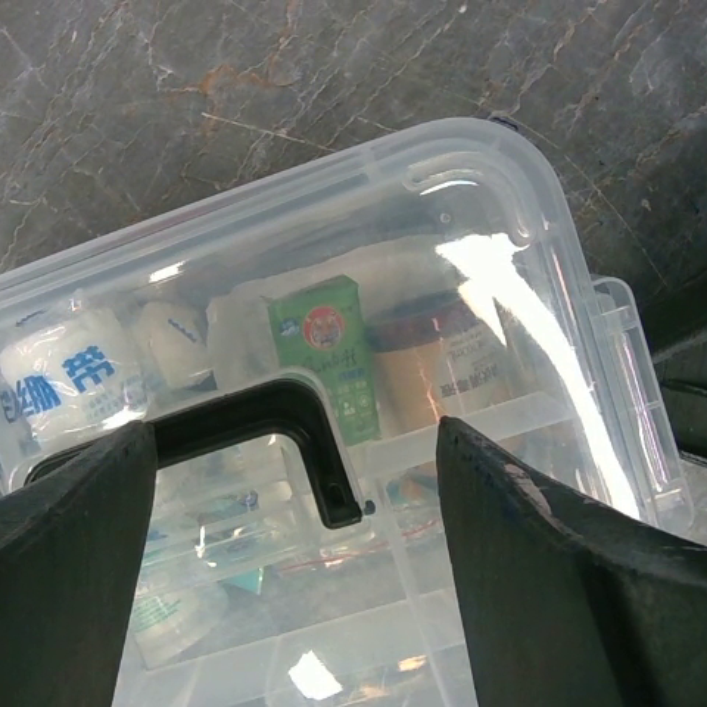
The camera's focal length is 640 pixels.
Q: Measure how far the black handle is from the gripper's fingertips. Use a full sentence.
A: The gap between the jaw tips and the black handle is about 8 mm.
